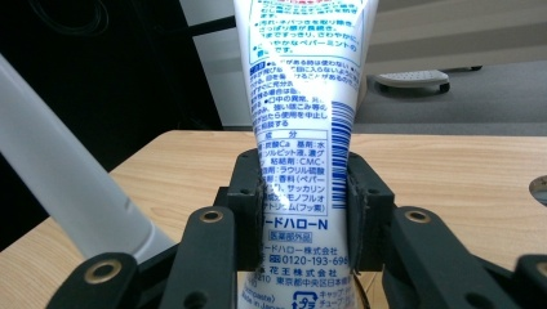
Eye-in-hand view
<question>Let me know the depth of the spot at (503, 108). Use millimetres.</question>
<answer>1228mm.</answer>
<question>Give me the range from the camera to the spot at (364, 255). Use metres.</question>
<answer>0.075m.</answer>
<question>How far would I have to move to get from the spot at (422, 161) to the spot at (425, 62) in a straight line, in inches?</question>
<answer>38.9in.</answer>
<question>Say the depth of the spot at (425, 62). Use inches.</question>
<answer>43.0in.</answer>
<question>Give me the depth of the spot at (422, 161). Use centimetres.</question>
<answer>28.7cm.</answer>
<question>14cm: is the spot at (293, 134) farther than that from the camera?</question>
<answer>No.</answer>
